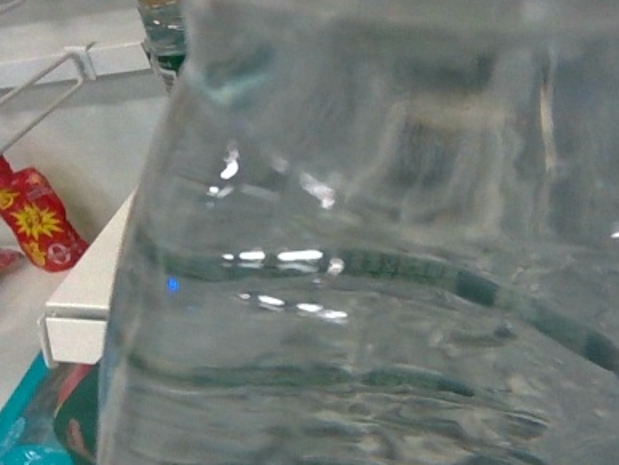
Question: How far off is the point at x=37, y=31 from whoever took this picture? Roughly is fine. Reply in plain English.
Answer: The camera is 67 cm from the point at x=37, y=31.

Question: Please compute the straight-line distance between the point at x=82, y=53 and the point at x=128, y=82. Roughly is fine. Reply in plain English.
Answer: Roughly 6 cm in a straight line.

Question: How far is the point at x=59, y=264 from me, looking through this camera? Roughly is fine. Reply in plain English.
Answer: It's about 84 cm away.

Question: Give the depth of the point at x=0, y=312 relative to the camera. Roughly is fine. Reply in plain English.
Answer: The point at x=0, y=312 sits about 81 cm away.

Question: Determine whether the point at x=82, y=53 is located at a distance greater than 40 cm from the camera. True or false?
Answer: True.

Question: From this vantage point, how far off is the point at x=128, y=82? Roughly is fine. Reply in plain English.
Answer: Around 69 cm.

